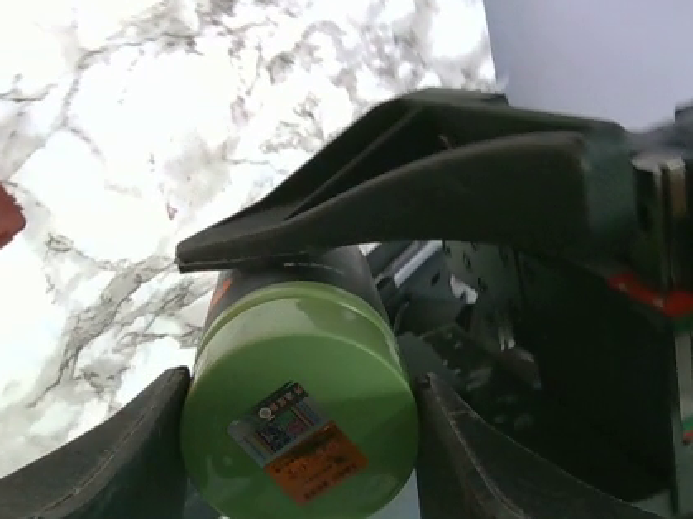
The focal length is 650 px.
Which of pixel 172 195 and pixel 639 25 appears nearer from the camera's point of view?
pixel 172 195

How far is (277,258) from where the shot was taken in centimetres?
16.4

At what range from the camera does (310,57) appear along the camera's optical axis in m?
0.448

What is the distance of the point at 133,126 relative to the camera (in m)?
0.344

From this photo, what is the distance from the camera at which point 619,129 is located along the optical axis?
104mm

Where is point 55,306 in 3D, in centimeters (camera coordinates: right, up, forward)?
(-14.3, -2.3, 31.4)

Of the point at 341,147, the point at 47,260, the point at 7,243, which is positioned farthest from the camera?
the point at 47,260

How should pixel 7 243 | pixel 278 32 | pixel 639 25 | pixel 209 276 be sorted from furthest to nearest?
pixel 639 25, pixel 278 32, pixel 209 276, pixel 7 243

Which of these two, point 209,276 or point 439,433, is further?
point 209,276

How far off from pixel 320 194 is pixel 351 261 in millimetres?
20

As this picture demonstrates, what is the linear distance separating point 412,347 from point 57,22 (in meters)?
0.236

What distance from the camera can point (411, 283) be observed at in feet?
1.828

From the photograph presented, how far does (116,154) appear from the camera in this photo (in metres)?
0.337

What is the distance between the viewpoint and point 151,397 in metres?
0.119

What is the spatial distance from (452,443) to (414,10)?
0.505 meters

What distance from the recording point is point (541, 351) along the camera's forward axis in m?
0.165

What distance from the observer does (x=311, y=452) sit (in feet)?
0.424

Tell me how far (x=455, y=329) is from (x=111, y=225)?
20.5 cm

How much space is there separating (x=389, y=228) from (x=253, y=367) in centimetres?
4.4

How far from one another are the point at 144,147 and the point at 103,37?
58 mm

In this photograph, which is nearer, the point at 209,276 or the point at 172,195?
the point at 172,195

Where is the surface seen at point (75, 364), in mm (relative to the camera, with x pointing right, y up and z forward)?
(-138, -54, 324)

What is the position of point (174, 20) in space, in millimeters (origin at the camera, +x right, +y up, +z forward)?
(-95, 131, 361)
